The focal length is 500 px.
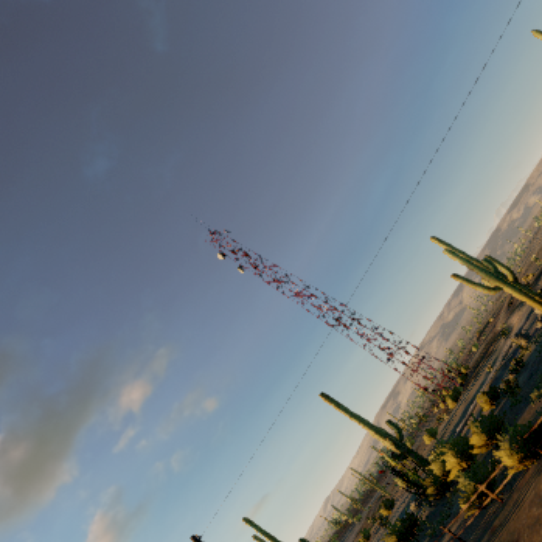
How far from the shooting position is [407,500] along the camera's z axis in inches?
1721

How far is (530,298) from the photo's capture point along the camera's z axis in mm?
28768

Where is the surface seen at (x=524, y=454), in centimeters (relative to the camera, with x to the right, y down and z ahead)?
(769, 554, 1339)

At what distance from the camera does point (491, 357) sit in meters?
64.4

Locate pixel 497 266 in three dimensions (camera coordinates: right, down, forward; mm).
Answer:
(15680, -325, 31990)

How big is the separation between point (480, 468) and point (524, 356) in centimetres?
1635

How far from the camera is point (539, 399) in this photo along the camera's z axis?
62.3 ft

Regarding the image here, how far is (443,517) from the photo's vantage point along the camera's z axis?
21.0m

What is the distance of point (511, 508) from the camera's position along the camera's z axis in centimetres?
1364

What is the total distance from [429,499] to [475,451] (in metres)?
5.49

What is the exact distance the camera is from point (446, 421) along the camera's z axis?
222 feet

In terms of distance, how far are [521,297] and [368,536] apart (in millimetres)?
49974

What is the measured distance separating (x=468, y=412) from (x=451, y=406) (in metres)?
25.0

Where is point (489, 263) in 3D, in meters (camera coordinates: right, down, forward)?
(14.31, -0.50, 30.32)

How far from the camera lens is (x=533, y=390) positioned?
790 inches

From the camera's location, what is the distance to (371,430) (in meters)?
28.6
